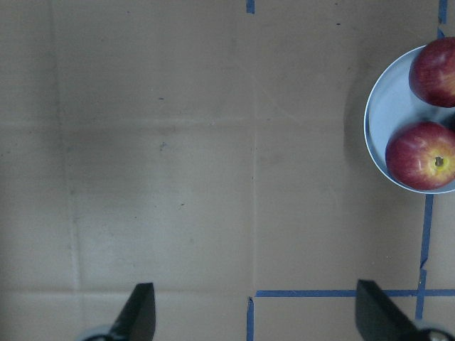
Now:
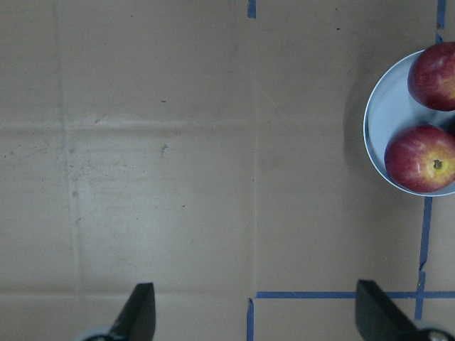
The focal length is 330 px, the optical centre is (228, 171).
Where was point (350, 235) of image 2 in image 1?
[351, 233]
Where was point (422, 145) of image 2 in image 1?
[423, 142]
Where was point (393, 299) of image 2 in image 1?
[393, 298]
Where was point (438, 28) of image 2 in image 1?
[439, 23]
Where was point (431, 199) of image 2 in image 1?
[433, 196]
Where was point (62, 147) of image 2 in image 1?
[60, 145]
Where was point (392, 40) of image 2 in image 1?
[392, 36]
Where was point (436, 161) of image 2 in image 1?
[437, 158]
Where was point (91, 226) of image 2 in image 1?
[89, 226]
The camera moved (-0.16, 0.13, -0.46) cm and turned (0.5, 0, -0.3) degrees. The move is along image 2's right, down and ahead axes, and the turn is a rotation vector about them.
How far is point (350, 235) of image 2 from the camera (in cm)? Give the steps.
In image 1: (351, 233)
Lens distortion: small
Corrected for the turn = (351, 233) rotated by (-0.5, 0, 0.3) degrees = (351, 237)
Disparity in y = 237 − 235 = 2 px, too small to triangulate
Depth ≈ 45.0 cm
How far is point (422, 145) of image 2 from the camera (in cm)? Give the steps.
In image 1: (423, 142)
Lens distortion: small
Corrected for the turn = (423, 142) rotated by (-0.5, 0, 0.3) degrees = (423, 146)
Disparity in x = 423 − 422 = 1 px, too small to triangulate
Depth ≈ 36.8 cm
